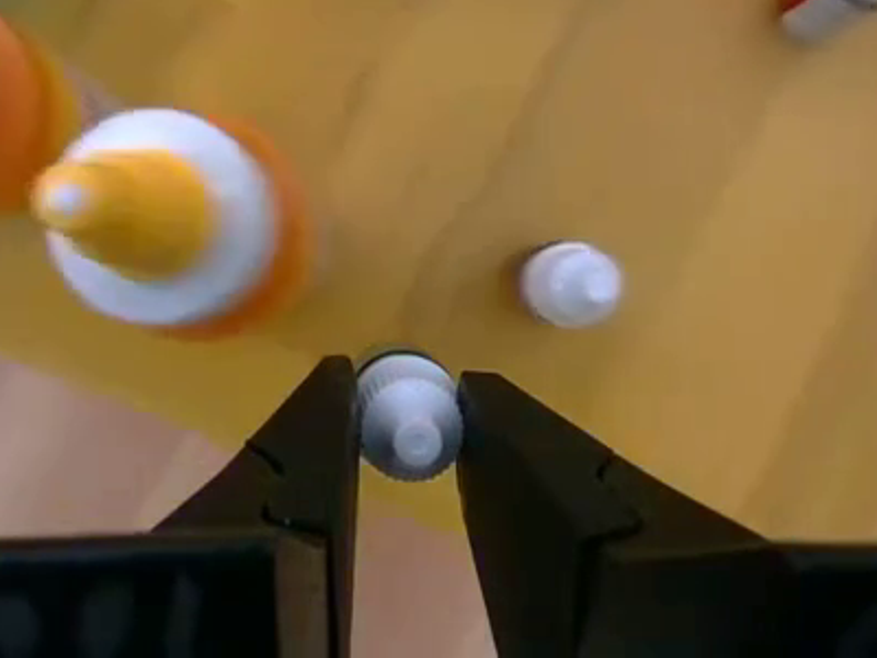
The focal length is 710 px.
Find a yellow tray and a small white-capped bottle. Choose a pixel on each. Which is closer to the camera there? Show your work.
Yellow tray: pixel (522, 77), depth ≈ 18.0 cm
Small white-capped bottle: pixel (571, 275), depth ≈ 13.7 cm
Compare the depths: 13.7 < 18.0
Closer: small white-capped bottle
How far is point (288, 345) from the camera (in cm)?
18.1
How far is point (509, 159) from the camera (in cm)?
18.0
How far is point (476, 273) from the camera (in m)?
0.18
